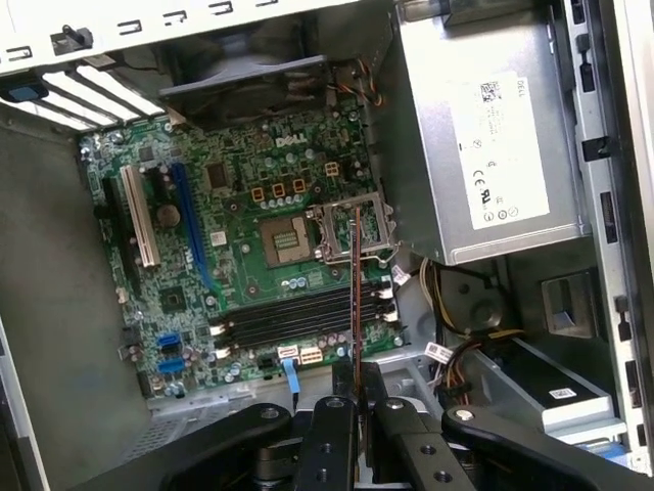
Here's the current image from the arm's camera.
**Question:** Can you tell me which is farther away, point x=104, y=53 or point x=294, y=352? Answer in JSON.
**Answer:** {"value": "point x=294, y=352"}

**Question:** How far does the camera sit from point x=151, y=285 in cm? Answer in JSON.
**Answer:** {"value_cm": 35.9}

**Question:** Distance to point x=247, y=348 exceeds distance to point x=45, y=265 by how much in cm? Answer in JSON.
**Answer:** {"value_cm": 7.9}

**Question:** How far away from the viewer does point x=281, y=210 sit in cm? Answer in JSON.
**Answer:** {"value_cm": 35.4}

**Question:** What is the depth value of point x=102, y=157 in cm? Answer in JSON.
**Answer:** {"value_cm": 34.8}

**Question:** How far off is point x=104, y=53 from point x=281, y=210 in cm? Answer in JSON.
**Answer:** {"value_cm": 18.4}

